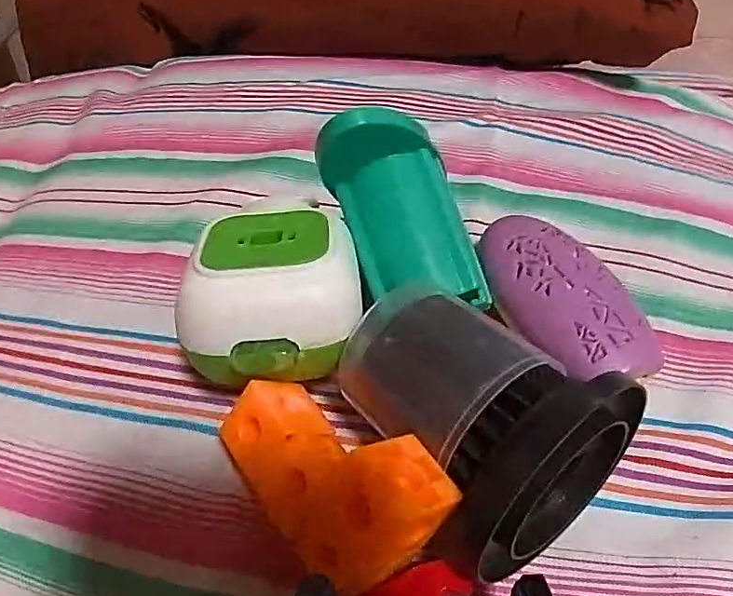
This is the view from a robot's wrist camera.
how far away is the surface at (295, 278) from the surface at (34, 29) Roughly 15.8 inches.
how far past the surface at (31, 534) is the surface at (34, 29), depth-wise 8.9 inches behind.
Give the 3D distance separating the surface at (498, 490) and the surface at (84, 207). Around 8.9 inches.
